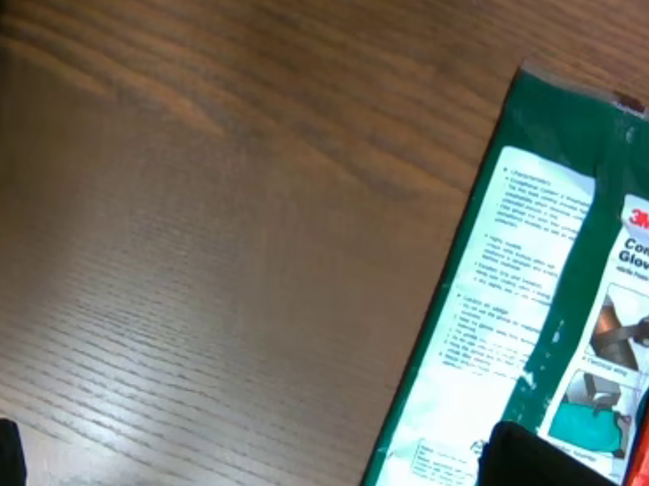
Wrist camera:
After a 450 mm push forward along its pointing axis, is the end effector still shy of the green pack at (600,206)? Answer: no
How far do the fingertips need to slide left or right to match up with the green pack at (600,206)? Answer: right 181 mm
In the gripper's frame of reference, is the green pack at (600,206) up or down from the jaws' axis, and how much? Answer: down 35 mm
